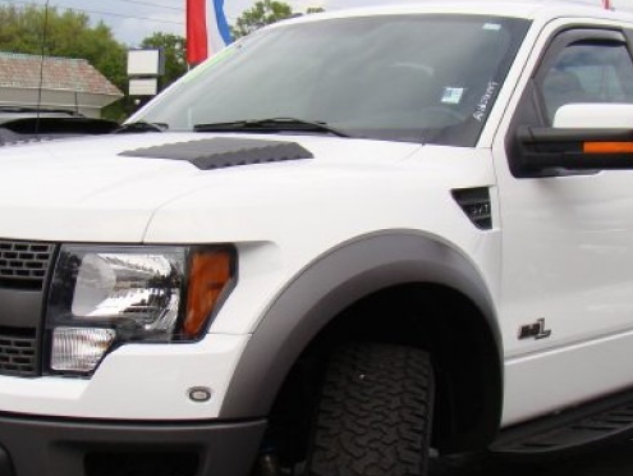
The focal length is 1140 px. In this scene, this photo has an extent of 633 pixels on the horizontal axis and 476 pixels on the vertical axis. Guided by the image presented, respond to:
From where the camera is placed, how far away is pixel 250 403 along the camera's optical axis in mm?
2619

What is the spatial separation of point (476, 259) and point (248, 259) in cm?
86

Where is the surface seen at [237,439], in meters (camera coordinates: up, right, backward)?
(-0.47, -0.18, -2.61)

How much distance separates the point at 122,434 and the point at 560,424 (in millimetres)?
1706

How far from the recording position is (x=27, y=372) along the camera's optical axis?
8.66ft

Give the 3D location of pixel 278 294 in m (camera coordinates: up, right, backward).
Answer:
(-0.13, -0.09, -2.68)

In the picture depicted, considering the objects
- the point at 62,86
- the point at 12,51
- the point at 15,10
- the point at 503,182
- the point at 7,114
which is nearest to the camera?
the point at 503,182

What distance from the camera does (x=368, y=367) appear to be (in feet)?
9.46

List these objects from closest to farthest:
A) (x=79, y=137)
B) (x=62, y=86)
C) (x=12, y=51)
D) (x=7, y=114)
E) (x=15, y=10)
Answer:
1. (x=79, y=137)
2. (x=7, y=114)
3. (x=62, y=86)
4. (x=12, y=51)
5. (x=15, y=10)

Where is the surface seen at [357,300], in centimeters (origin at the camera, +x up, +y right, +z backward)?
(-15, 10, -284)

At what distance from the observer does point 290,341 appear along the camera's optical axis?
266cm

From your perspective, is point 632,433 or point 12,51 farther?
point 12,51

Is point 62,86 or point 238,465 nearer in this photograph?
point 238,465

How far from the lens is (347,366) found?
2.89 metres

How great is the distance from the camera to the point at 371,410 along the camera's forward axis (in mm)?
2812

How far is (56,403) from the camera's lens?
2570 mm

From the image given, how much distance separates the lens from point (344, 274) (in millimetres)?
2789

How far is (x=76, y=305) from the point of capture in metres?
2.64

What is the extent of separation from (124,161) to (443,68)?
1219 mm

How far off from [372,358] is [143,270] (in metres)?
0.65

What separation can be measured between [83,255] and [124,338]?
8.5 inches

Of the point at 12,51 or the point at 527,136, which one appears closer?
the point at 527,136

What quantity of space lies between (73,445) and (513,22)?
2.19m
